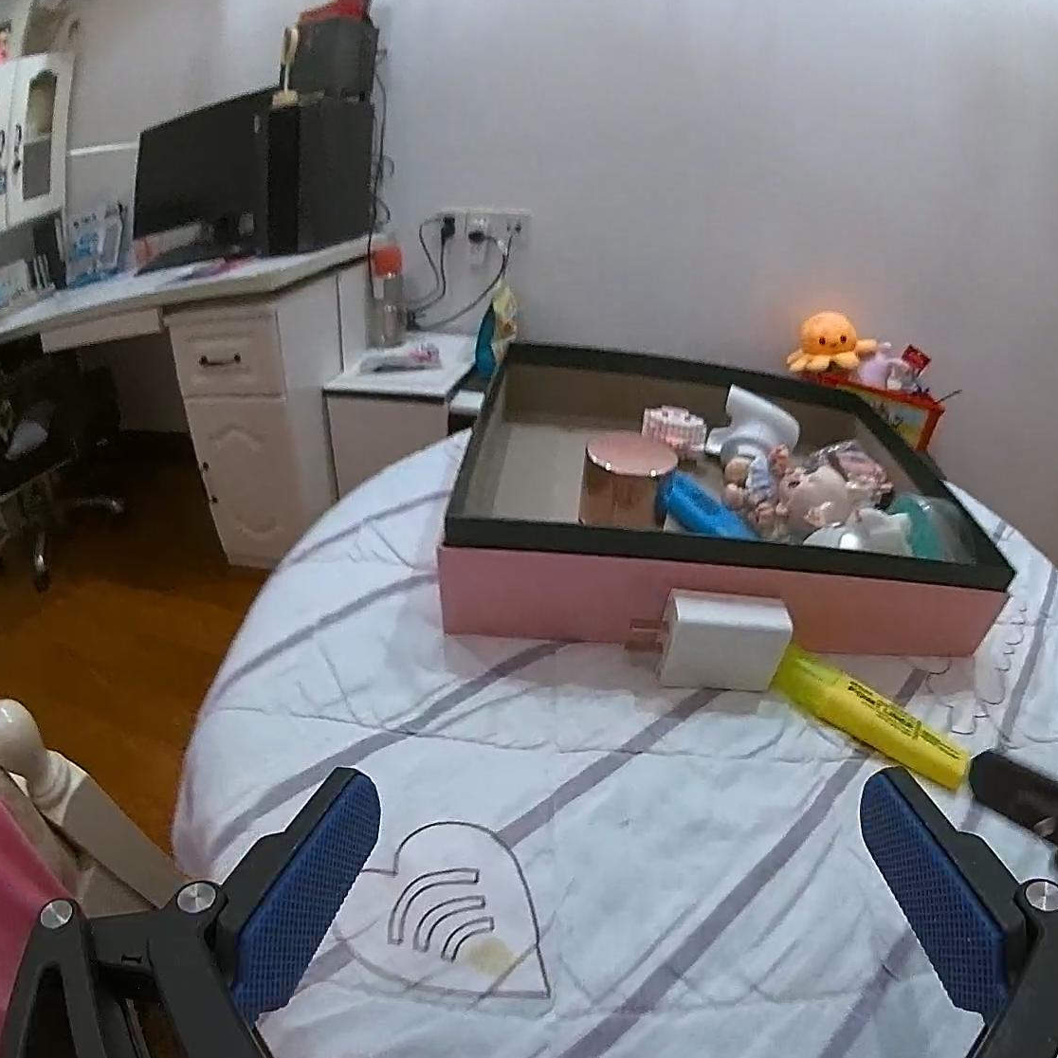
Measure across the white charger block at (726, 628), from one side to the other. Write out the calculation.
Real size ≈ 4.0 cm
Opposite edges: (721, 689), (730, 595)
Size in pixels = sqrt((730 - 721)^2 + (689 - 595)^2) = 94 px
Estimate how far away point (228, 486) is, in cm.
110.6
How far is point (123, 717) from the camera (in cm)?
87.6
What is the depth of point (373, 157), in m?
1.040
